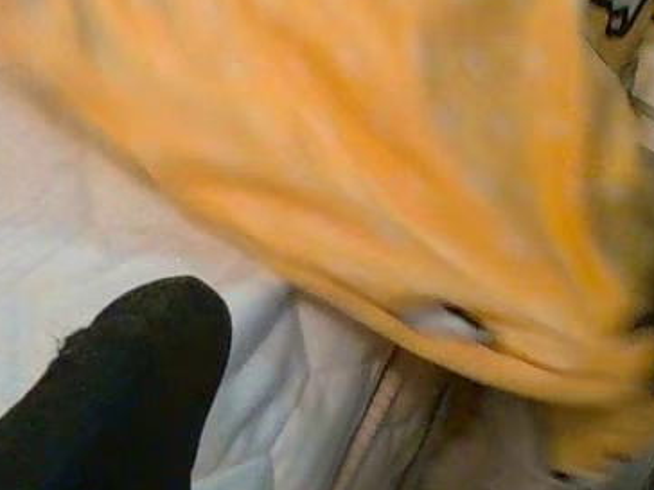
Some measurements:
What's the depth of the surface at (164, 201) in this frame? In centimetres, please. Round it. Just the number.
28

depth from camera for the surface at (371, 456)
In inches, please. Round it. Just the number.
14

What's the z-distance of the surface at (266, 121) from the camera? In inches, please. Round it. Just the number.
11

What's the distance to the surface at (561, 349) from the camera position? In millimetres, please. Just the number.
252

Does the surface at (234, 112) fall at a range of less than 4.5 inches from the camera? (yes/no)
No

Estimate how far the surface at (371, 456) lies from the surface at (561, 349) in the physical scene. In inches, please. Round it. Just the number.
5

